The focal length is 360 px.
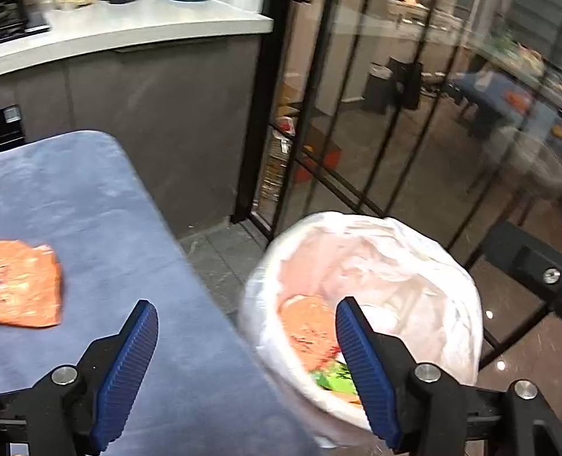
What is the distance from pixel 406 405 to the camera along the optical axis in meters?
0.07

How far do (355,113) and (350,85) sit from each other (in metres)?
0.07

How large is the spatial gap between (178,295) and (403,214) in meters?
0.63

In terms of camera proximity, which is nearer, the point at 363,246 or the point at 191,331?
the point at 191,331

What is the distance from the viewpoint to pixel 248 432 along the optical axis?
0.23 m

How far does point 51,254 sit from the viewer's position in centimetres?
26.8

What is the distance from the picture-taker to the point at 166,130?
2.862 ft

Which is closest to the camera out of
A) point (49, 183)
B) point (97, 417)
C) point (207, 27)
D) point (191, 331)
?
point (97, 417)

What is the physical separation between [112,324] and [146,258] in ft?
0.26

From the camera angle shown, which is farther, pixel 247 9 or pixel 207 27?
pixel 247 9

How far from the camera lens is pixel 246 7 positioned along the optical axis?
0.84m

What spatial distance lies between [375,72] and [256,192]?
0.69m

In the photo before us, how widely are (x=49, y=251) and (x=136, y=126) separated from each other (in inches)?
24.25

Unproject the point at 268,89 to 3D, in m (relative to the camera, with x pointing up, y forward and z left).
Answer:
(0.410, 1.007, 0.033)

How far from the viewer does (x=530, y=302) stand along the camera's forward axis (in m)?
0.58

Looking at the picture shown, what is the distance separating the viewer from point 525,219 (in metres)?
0.56

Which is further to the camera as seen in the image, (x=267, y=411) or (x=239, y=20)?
(x=239, y=20)

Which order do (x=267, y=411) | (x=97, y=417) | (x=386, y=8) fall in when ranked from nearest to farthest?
(x=97, y=417) < (x=267, y=411) < (x=386, y=8)

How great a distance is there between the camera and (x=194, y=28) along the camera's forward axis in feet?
2.32

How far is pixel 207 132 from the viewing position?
3.202 ft

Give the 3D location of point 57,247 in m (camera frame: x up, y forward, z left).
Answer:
(-0.021, 0.301, 0.218)

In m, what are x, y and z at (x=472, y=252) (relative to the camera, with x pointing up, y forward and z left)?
(-0.057, 0.686, -0.412)

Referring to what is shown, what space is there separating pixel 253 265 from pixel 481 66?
0.96 m
